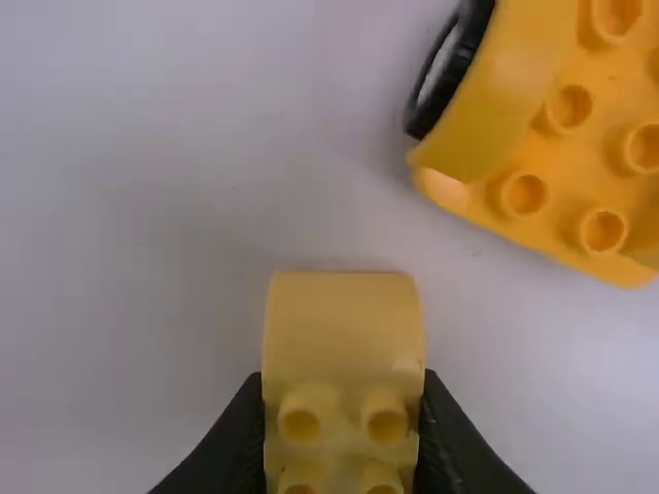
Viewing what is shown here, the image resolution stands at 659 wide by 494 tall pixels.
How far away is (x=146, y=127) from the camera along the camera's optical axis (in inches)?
3.40

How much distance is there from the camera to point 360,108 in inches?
3.47

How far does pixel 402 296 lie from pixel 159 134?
0.208 feet

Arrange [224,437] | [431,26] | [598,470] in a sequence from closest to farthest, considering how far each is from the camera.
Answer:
[224,437] → [431,26] → [598,470]

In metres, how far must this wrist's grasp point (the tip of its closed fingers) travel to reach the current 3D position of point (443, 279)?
0.04

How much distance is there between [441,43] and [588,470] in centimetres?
11.9

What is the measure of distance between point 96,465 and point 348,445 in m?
0.07

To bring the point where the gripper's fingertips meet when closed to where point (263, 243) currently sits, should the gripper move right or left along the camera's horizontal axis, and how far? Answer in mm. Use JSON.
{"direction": "left", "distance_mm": 18}

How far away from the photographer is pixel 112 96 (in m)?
0.09

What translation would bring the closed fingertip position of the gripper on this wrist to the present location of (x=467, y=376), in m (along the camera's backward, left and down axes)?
(-0.008, -0.033, -0.002)

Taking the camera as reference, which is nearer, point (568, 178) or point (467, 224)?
point (568, 178)

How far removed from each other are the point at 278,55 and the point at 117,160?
42mm

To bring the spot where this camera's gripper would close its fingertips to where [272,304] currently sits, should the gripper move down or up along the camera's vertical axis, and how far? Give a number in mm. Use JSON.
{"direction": "up", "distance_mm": 24}

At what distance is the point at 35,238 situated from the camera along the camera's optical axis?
0.295 feet

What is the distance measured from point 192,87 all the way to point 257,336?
58 mm

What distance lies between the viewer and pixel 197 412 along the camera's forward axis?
0.10 m

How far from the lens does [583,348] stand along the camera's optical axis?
103 millimetres

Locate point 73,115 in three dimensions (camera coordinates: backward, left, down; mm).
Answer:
(-85, 57, -29)

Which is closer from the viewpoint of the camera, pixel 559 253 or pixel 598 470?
pixel 559 253

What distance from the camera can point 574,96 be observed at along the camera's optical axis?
68 mm

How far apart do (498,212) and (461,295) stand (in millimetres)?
30

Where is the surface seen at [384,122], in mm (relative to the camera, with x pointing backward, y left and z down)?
(-89, -10, -28)

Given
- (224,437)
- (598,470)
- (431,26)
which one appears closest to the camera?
(224,437)

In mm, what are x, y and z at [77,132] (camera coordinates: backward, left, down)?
(-86, 56, -26)

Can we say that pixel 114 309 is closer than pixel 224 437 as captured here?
No

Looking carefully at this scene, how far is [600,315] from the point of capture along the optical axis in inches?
3.99

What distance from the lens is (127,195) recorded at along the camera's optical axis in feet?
0.29
